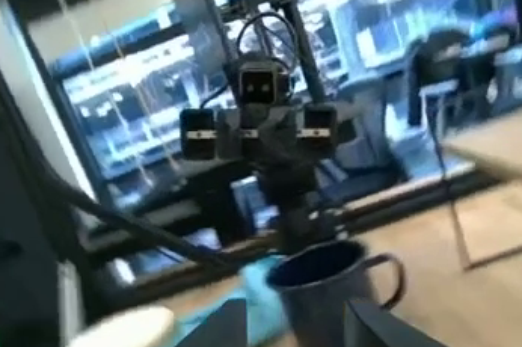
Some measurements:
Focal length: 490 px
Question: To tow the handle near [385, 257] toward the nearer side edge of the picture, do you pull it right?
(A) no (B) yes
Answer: (B)

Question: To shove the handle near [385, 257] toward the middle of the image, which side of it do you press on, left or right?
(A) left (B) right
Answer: (B)

